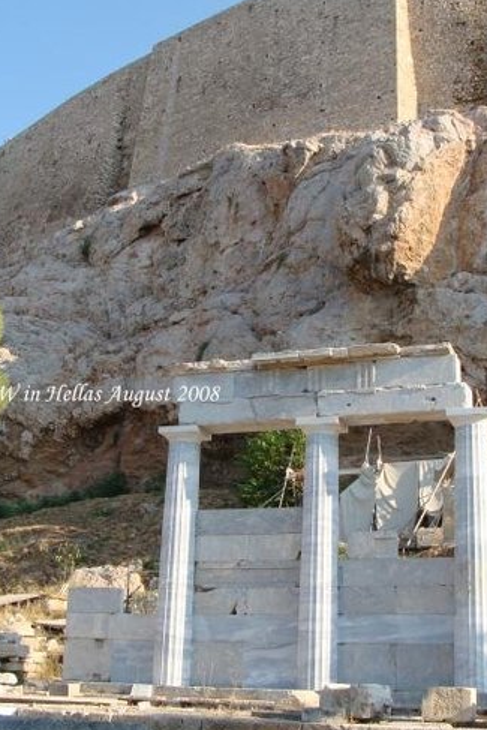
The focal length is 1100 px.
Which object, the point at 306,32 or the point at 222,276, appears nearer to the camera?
the point at 222,276

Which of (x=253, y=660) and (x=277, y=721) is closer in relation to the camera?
(x=277, y=721)

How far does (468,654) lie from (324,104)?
2608cm

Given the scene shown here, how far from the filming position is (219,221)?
102 feet

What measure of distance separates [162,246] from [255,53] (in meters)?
10.8

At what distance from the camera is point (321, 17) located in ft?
126

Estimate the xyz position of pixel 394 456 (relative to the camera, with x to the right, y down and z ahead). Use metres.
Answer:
(3.55, 2.14, 25.80)

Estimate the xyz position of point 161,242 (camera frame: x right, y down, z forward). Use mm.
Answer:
(-2465, -3674, 32926)

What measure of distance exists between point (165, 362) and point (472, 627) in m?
17.2

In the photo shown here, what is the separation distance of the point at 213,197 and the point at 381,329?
26.0ft

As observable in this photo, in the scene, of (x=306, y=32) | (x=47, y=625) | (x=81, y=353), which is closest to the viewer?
(x=47, y=625)

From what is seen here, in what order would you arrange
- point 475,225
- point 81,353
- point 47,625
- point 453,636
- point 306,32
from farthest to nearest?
point 306,32, point 81,353, point 475,225, point 47,625, point 453,636

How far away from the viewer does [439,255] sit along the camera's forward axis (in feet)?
85.8

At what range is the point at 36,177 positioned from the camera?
4813cm

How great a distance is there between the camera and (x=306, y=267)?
28.3m

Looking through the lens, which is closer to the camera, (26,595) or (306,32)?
(26,595)

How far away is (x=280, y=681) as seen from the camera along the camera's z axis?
13.7 metres

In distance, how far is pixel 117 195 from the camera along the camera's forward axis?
36623 millimetres

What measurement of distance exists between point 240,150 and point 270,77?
7.52 m

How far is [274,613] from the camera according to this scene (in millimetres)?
14161

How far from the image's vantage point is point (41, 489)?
30409 mm

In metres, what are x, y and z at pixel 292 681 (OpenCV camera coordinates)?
(0.61, 3.91, 13.57)

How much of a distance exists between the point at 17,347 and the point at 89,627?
17312 millimetres
